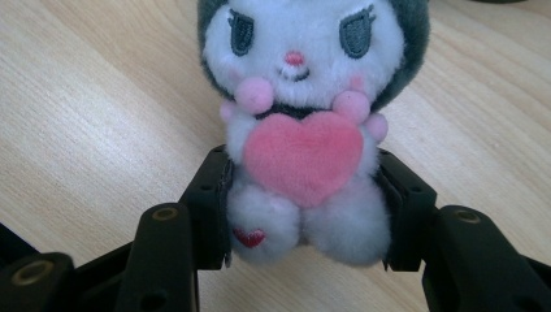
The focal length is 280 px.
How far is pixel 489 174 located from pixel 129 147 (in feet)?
0.61

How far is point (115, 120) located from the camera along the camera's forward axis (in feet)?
0.45

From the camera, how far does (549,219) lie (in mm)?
153

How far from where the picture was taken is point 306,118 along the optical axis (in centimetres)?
6.4

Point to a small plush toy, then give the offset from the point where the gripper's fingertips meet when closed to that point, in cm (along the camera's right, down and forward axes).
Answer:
(312, 130), offset (-0.1, -1.2, -5.1)

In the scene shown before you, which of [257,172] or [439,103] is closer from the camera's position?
[257,172]

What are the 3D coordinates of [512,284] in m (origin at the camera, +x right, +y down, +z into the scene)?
(0.040, 0.022, 0.047)

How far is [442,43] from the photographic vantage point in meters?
0.15

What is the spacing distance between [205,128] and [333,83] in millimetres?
89

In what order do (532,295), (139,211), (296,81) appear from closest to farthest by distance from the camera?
1. (532,295)
2. (296,81)
3. (139,211)

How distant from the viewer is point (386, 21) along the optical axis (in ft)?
0.20

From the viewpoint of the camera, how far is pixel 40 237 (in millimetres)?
135

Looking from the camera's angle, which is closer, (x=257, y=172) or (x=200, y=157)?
(x=257, y=172)

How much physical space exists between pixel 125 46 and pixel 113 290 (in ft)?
0.39

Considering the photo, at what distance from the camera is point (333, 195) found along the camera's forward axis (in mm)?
63

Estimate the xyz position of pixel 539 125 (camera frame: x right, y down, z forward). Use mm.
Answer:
(144, -16, 152)

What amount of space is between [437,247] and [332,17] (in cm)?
5.7

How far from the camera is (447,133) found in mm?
148
